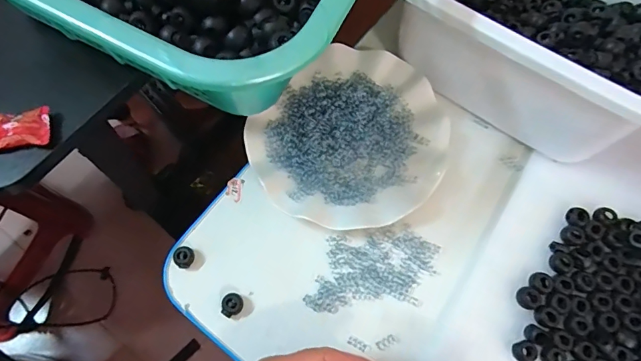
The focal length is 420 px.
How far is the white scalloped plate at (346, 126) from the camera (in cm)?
39.8
